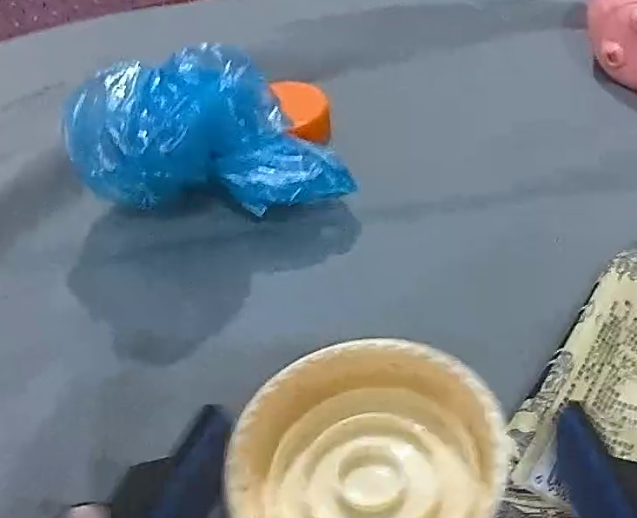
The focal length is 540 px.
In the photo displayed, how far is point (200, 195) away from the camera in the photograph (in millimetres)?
199

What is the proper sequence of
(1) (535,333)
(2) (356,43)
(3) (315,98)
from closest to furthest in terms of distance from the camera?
(1) (535,333) < (3) (315,98) < (2) (356,43)

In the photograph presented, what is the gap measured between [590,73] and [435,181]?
0.469 feet

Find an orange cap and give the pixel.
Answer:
(302,110)

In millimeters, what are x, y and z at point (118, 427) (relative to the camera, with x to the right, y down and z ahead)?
(-56, 45, 135)

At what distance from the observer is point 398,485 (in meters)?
0.105

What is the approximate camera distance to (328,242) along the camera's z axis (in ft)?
0.580

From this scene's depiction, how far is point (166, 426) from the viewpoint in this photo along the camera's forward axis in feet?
0.442

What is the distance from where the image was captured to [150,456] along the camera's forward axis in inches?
5.06

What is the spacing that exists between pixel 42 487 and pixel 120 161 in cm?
9.9

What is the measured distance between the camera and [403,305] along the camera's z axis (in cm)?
15.7

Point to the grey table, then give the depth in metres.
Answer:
(478,210), 0.183 metres

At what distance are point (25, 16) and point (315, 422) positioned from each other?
1202 millimetres

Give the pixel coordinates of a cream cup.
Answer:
(363,471)

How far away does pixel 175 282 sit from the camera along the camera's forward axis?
169 millimetres

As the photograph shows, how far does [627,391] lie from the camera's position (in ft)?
0.405

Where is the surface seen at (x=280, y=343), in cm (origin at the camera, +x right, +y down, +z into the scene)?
(-1.1, 2.4, 15.0)

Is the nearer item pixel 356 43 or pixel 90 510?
pixel 90 510

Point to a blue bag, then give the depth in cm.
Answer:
(189, 141), 16.0 cm

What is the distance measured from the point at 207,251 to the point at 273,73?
11.6cm

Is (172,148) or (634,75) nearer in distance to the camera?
(172,148)
